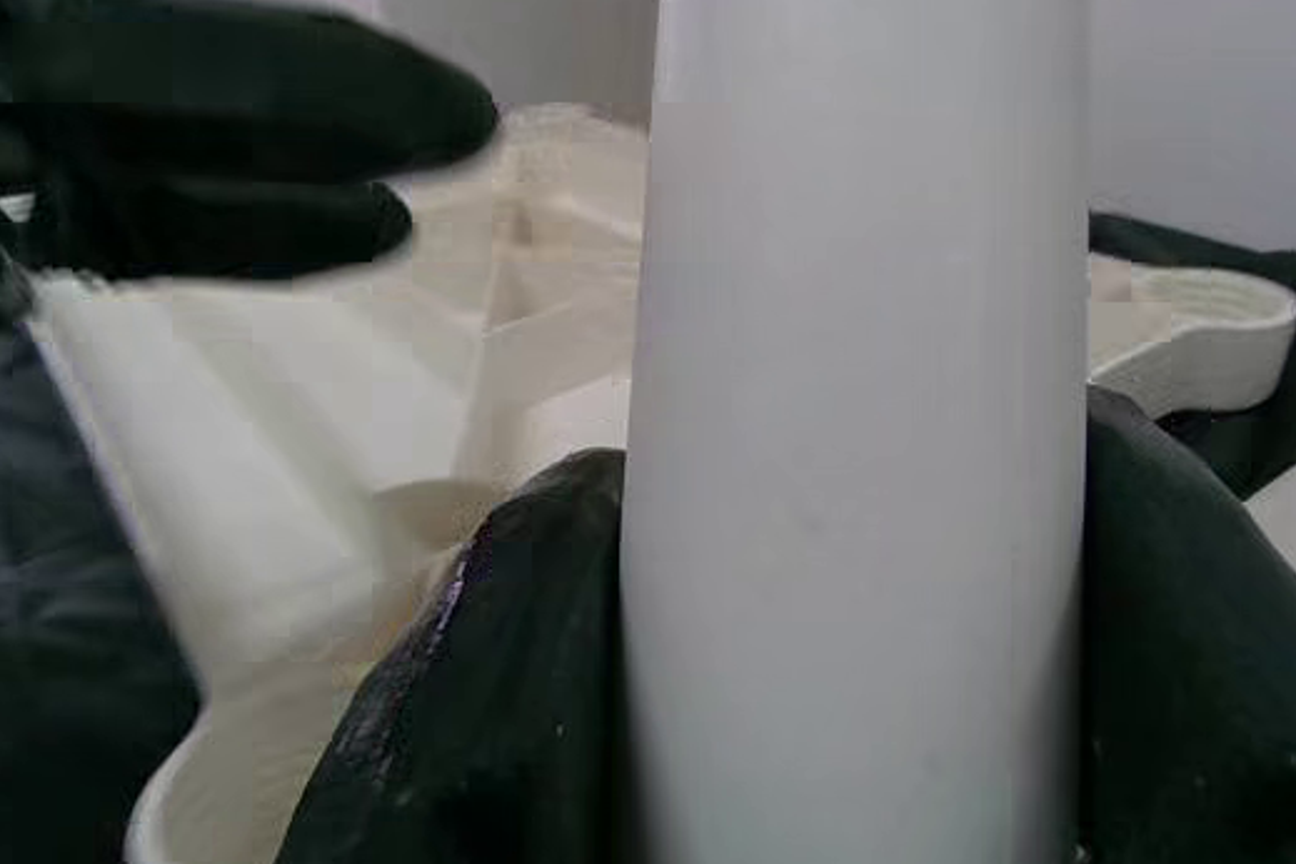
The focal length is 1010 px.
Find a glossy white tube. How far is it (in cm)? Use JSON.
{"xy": [857, 468], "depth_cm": 6.7}
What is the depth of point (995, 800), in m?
0.066
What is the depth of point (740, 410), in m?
0.069
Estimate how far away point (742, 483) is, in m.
0.068
